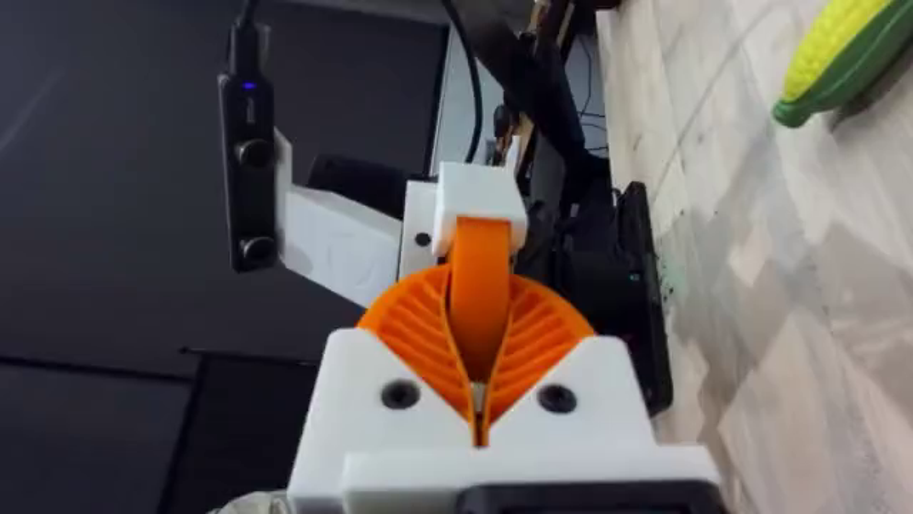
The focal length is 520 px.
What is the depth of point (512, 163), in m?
1.91
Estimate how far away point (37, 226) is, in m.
2.55
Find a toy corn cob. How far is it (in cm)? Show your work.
Location: (849, 57)
Opposite edges: (809, 30), (871, 85)
Size in pixels = sqrt((871 - 809)^2 + (85 - 30)^2) = 83 px
Physical size ≈ 3.4 cm
Distance from the camera = focal length * physical size / size in pixels = 520 * 3.4 / 83 = 21.3 cm
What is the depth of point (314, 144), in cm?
289.2
